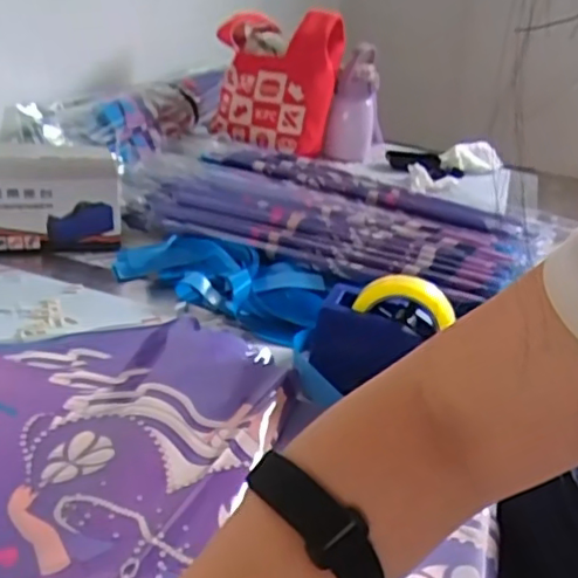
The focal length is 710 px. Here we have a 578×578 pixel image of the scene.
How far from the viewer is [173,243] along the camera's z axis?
95.8 centimetres

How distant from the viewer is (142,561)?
1.673 feet

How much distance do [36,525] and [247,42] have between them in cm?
124.4

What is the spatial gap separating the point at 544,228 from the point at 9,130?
0.906 meters

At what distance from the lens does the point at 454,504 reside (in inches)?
12.74

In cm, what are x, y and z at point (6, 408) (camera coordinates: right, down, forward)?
(-27.5, 11.7, 68.9)

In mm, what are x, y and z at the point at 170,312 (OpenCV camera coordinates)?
(-146, 30, 874)

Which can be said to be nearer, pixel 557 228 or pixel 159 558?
pixel 159 558

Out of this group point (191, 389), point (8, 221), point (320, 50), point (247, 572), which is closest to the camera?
point (247, 572)

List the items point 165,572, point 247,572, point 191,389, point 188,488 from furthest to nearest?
point 191,389 → point 188,488 → point 165,572 → point 247,572

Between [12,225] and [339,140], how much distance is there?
77.2cm

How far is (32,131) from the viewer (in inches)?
45.66

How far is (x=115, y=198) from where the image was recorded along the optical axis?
995 millimetres

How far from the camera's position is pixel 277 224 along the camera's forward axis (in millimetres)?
1000

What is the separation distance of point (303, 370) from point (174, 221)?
1.165 feet

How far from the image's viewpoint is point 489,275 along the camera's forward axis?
0.930 m

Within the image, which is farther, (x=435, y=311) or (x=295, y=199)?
(x=295, y=199)

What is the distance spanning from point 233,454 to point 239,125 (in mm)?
971

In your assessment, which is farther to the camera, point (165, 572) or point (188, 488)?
point (188, 488)

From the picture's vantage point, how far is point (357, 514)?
307mm

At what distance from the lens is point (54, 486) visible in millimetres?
593

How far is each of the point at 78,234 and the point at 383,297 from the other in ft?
1.529

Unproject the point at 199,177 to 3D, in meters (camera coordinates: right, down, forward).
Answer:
(-0.139, -0.174, 1.113)
